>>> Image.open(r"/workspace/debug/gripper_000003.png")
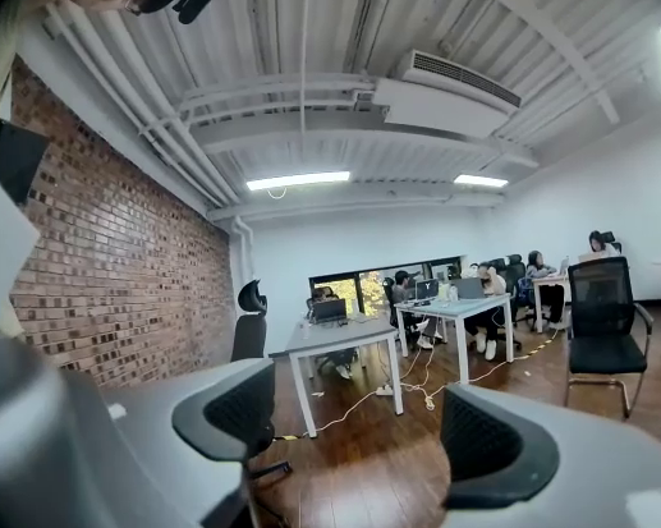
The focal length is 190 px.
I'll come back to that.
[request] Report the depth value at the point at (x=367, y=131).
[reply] 1.71 meters
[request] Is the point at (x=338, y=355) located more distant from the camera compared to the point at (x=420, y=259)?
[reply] no
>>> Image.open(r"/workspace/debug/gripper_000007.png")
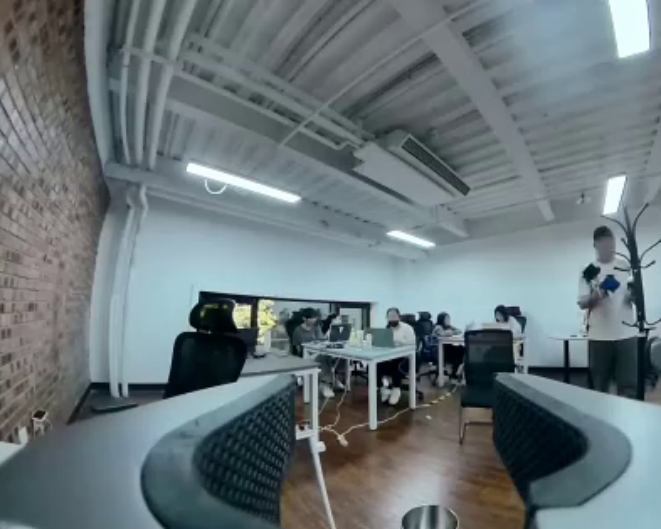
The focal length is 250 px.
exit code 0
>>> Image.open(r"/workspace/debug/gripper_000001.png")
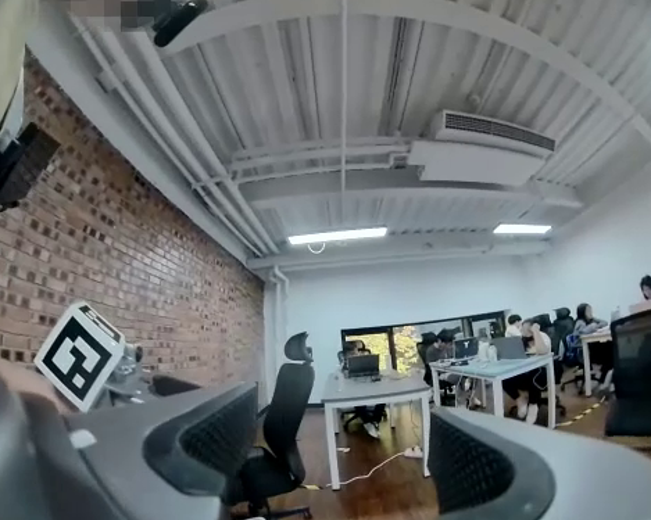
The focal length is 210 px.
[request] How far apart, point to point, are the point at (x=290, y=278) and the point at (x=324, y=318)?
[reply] 0.93 meters
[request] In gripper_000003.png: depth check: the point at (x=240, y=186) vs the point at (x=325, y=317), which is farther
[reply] the point at (x=240, y=186)
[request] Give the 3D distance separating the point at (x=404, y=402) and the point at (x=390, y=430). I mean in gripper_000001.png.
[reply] 1.12 meters
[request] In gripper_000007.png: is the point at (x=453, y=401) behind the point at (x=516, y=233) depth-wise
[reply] no
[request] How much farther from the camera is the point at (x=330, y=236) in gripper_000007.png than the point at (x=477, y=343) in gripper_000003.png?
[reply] 2.26 meters
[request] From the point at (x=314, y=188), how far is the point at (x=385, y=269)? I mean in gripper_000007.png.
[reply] 2.68 meters
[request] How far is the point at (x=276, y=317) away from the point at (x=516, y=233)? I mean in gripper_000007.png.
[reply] 4.42 meters
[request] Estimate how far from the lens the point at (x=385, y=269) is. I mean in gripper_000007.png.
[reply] 5.50 meters
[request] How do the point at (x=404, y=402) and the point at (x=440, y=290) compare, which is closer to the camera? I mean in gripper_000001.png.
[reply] the point at (x=404, y=402)
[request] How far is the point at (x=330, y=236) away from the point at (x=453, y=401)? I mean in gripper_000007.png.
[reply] 2.94 meters
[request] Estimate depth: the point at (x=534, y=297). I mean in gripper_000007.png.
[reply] 3.29 meters
